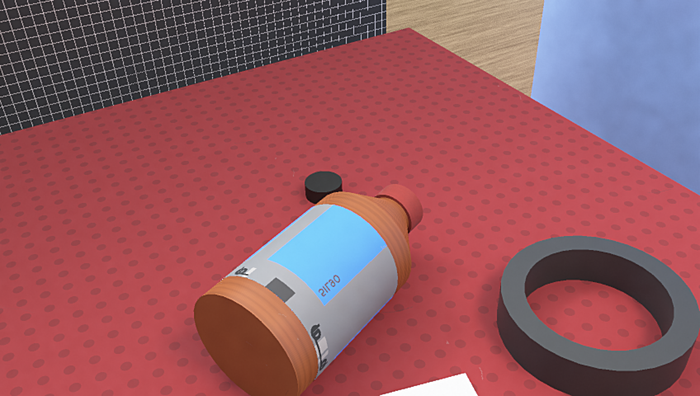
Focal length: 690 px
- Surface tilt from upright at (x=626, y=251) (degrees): 90
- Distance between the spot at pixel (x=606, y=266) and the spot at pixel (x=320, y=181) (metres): 0.194
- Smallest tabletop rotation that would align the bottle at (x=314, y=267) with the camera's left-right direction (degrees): 54
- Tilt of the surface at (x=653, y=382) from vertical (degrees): 0
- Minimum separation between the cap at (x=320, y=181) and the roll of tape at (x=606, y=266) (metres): 0.136
